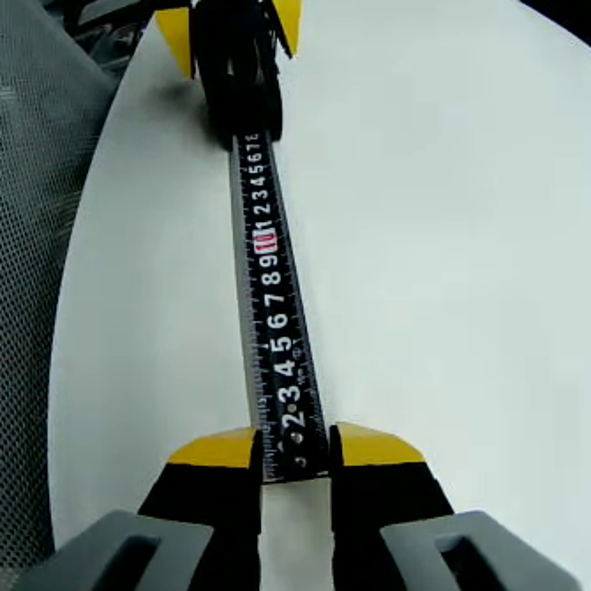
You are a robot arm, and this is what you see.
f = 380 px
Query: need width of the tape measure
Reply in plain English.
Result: I'd say 0.025 meters.
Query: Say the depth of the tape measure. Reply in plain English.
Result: Roughly 0.144 meters.
